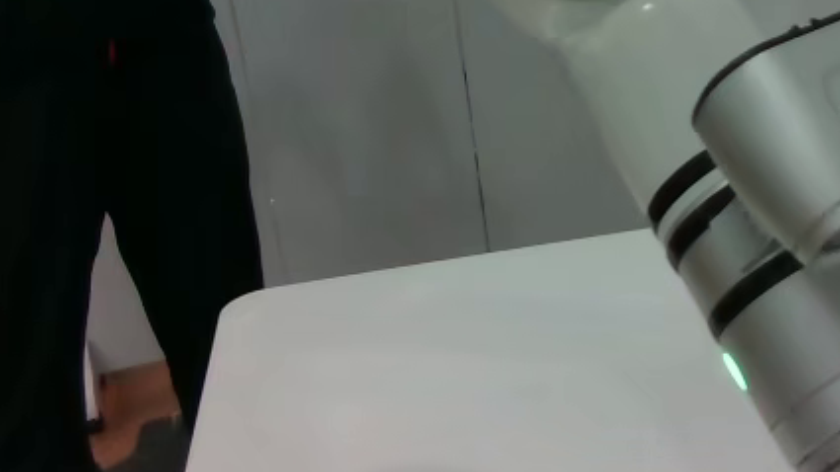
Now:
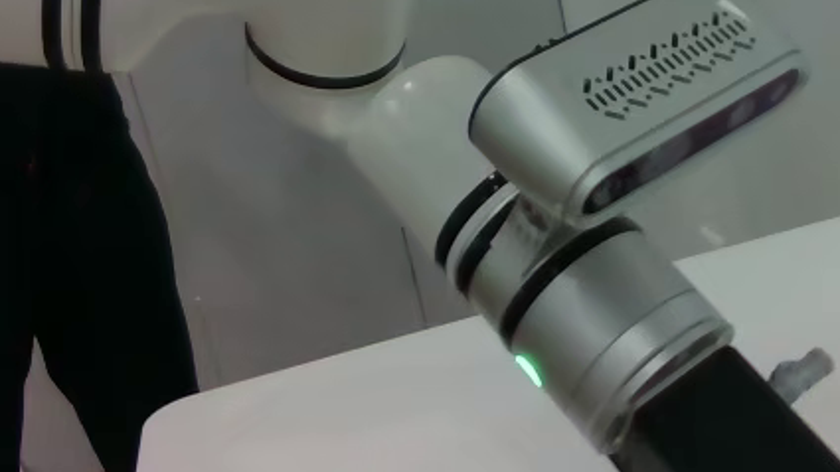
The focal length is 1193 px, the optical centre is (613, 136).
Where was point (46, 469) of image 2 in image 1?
[111, 348]
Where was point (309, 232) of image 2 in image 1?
[384, 147]
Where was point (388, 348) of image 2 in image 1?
[468, 267]
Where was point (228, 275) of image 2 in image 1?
[301, 181]
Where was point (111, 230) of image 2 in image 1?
[198, 123]
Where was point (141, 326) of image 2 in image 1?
[217, 221]
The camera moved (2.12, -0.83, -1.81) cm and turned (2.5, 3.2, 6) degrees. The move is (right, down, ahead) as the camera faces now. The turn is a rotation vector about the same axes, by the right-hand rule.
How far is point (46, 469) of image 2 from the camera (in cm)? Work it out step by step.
Same point in image 1: (111, 348)
Lens distortion: small
Without the rotation = (111, 348) rotated by (-2.5, -3.2, -6) degrees = (54, 465)
Shift in x = 54 - 46 = 8 px, too small to triangulate
Estimated depth ≈ 218.4 cm
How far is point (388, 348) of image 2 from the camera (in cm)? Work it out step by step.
Same point in image 1: (468, 267)
Lens distortion: small
Without the rotation = (468, 267) rotated by (-2.5, -3.2, -6) degrees = (416, 339)
Shift in x = 416 - 388 = 28 px
Pixels from centre = 416 - 613 = -197 px
Depth = (focal length × move right - pixels from centre × move ahead) / shift = (1193 × 2.12 - (-197) × (-1.81)) / 28 = (2529.16 - 356.57) / 28 = 2172.59 / 28 = 77.6 cm
